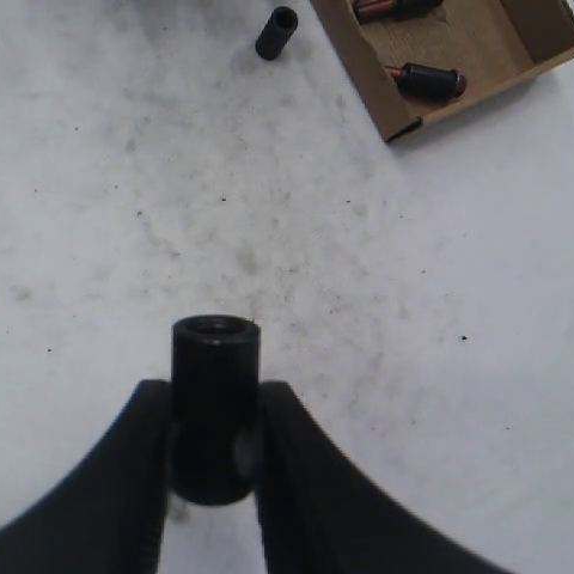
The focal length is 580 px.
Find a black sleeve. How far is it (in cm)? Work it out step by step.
Pixel: (214, 383)
Edges: (215, 315), (215, 505)
Span in the image = 505 − 315 = 190 px
Actual span ≈ 3.6 cm
Depth = focal length × actual span / span in the image = 580 × 3.6 / 190 = 11.0 cm
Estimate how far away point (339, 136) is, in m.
0.395
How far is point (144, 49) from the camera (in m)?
0.373
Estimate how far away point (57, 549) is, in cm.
6.3
